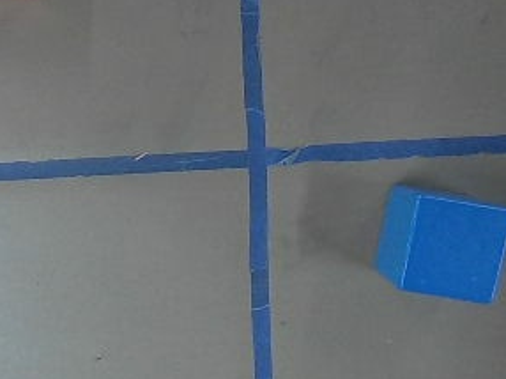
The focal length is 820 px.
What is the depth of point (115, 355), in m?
0.464
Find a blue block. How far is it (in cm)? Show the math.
Position in the image: (444, 241)
Opposite edges: (383, 234), (505, 256)
Apparent size = √((505 - 383)² + (256 - 234)²) = 124 px
Actual size ≈ 6.1 cm
Distance from the camera = focal length × actual size / apparent size = 820 × 6.1 / 124 = 40.3 cm
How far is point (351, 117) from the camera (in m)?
0.442
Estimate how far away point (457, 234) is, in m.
0.400
